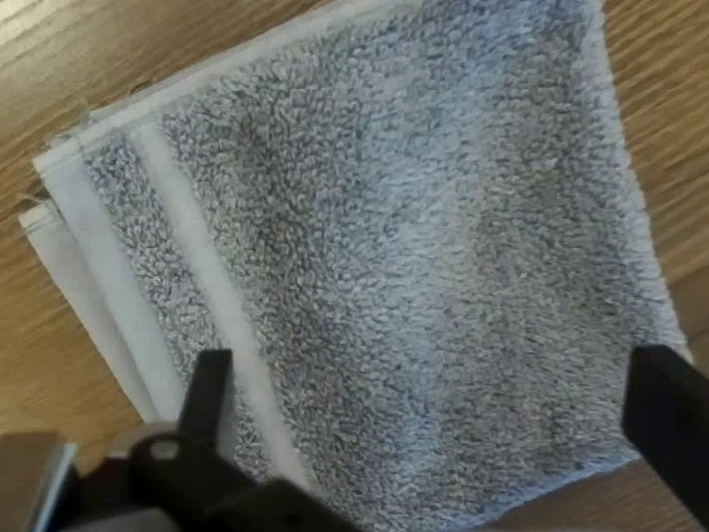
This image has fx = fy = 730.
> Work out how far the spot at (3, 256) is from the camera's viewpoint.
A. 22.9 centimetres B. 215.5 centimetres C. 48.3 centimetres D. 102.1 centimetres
A.
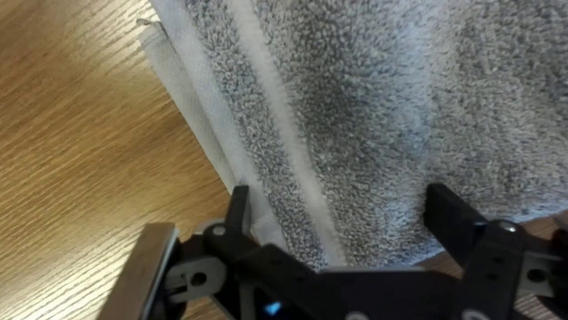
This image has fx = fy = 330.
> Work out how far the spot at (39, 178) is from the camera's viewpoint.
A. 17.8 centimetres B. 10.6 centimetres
A.
